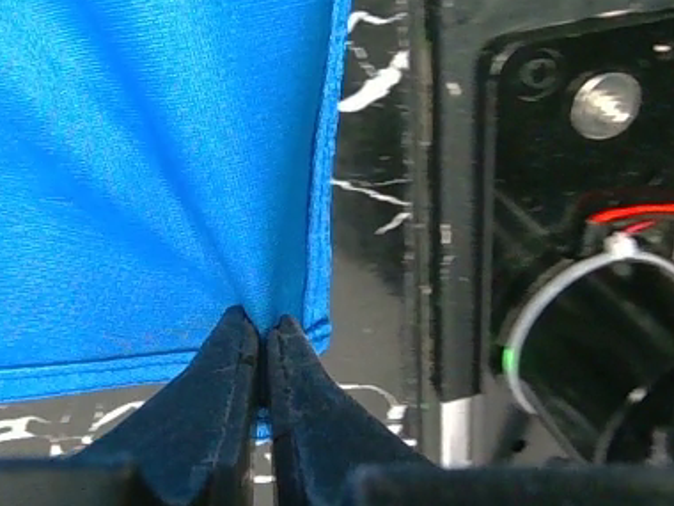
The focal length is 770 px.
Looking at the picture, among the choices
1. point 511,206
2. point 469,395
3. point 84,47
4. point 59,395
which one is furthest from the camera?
point 469,395

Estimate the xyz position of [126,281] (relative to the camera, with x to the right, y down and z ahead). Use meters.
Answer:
(-0.056, 0.007, 0.200)

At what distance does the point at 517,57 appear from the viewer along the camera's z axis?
22.1cm

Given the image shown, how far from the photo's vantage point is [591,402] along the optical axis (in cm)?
21.2

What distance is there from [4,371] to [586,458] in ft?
0.53

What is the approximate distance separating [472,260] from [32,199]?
5.29 inches

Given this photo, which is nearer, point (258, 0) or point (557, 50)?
point (258, 0)

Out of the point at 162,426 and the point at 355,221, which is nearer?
the point at 162,426

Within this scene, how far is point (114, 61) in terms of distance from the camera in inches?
6.89

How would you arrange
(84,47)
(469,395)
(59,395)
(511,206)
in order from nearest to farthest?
1. (84,47)
2. (59,395)
3. (511,206)
4. (469,395)

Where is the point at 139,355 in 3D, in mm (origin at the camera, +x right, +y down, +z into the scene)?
(-56, 29, 212)

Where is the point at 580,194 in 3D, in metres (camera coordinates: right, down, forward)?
(0.077, -0.019, 0.250)

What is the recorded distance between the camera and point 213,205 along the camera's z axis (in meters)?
0.19

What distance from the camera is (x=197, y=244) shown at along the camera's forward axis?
19.6cm

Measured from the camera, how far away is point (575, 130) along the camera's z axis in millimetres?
238

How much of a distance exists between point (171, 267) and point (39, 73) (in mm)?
58

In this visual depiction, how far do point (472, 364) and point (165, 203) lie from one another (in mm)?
127

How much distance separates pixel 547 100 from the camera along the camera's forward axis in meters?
0.23

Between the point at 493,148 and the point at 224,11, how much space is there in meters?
0.10

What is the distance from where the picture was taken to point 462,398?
27.4 centimetres

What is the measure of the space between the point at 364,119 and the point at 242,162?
0.04 metres

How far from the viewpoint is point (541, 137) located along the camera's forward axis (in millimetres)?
236

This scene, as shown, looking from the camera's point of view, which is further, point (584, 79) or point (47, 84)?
point (584, 79)
